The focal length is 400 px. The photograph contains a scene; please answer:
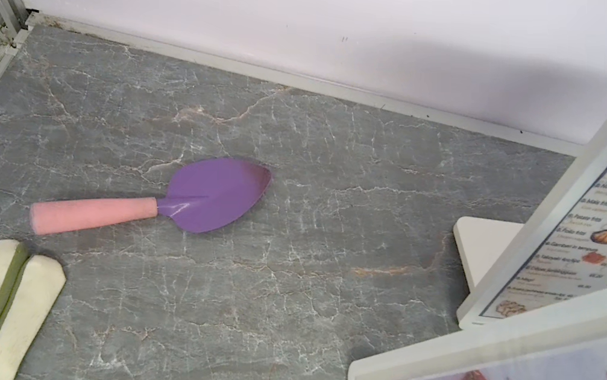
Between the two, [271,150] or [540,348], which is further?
[271,150]

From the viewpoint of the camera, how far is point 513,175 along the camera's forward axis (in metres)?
0.48

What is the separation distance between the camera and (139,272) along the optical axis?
34.6 cm

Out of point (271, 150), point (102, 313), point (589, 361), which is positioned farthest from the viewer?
point (271, 150)

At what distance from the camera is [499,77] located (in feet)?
1.61

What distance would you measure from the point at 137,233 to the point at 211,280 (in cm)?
8.2

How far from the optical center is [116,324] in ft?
1.05

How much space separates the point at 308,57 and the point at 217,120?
137mm

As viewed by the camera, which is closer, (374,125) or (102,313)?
(102,313)

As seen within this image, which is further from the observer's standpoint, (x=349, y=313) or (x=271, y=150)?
(x=271, y=150)

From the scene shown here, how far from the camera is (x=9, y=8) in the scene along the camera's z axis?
0.48 metres

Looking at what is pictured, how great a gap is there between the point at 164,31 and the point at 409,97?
30.7cm

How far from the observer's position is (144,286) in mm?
340

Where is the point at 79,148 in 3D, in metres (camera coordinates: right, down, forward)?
(-0.228, -0.039, 0.399)

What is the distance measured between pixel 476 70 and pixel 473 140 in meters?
0.07

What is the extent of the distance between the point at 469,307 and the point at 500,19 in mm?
271

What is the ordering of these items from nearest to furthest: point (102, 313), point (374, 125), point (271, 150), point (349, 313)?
1. point (102, 313)
2. point (349, 313)
3. point (271, 150)
4. point (374, 125)

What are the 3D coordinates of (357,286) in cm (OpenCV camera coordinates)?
(4.9, 8.5, 37.8)

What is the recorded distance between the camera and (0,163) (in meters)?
0.38

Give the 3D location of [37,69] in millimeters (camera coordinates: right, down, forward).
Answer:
(-297, -124, 439)

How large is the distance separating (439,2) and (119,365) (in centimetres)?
43.6

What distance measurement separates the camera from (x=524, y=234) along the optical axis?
0.30 m

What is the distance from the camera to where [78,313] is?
1.044ft
